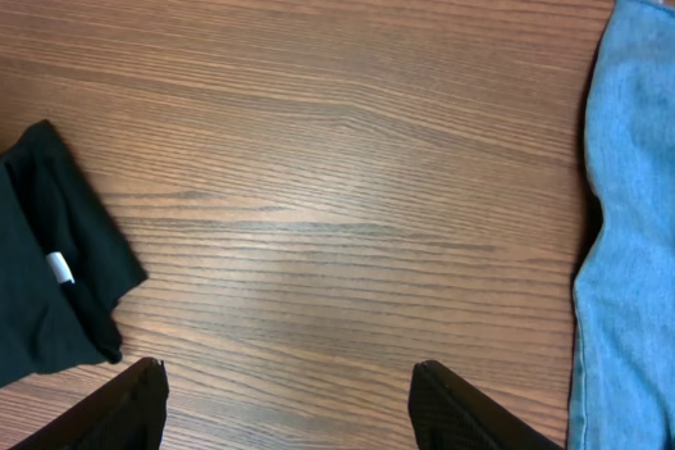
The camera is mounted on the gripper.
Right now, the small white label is 12.6 inches from the gripper tips.
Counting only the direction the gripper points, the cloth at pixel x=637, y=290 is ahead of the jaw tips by 8.7 inches.
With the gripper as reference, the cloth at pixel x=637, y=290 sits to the right.
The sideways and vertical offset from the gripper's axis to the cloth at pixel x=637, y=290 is 11.4 inches to the right and 4.6 inches down.
